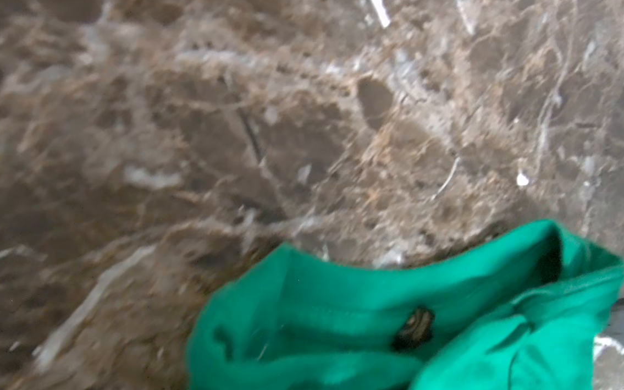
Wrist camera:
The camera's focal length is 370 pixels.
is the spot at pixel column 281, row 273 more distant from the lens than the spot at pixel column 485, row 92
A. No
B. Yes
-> A
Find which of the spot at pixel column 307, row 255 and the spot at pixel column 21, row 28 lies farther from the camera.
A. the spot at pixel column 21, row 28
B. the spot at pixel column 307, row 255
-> B
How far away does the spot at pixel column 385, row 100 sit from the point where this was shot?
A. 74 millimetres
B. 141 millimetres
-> B
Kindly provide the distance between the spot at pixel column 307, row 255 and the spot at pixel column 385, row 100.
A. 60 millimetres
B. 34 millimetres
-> A
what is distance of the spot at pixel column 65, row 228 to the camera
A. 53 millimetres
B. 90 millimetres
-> B
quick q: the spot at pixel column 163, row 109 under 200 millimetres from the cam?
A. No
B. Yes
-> B
